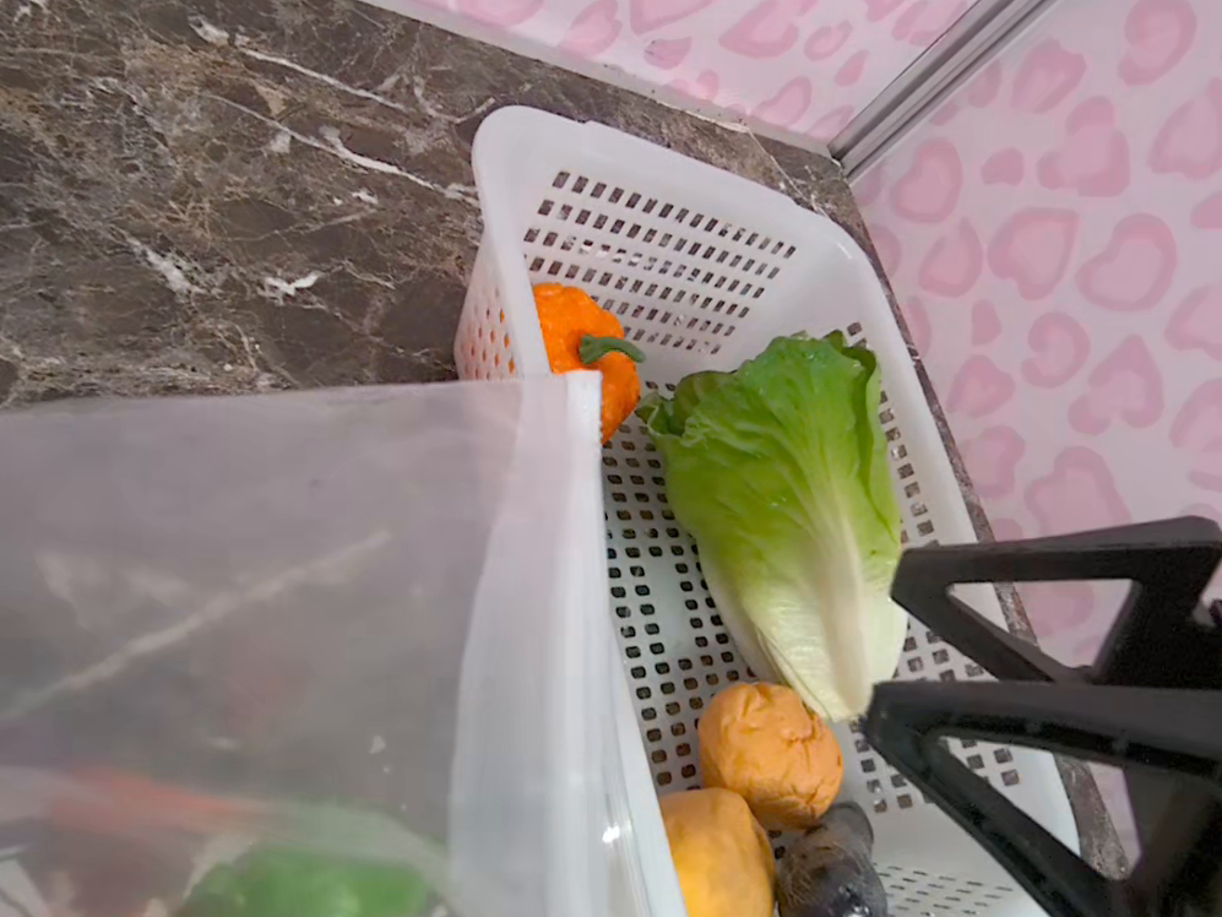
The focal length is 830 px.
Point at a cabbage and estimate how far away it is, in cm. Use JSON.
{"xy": [771, 443], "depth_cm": 37.6}
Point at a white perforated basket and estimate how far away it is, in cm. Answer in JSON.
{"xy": [721, 269], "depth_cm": 44.1}
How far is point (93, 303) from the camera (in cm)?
30.8
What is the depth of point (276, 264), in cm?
36.0
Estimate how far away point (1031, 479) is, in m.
0.745
